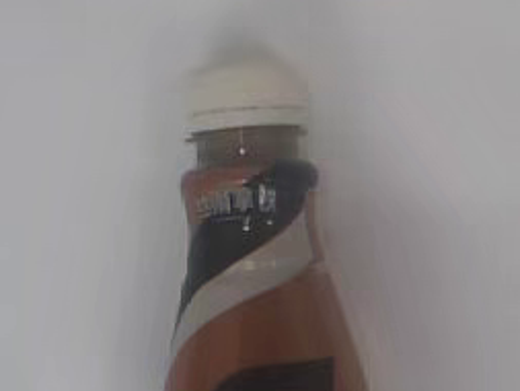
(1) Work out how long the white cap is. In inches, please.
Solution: 1.3
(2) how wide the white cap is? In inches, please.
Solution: 0.7
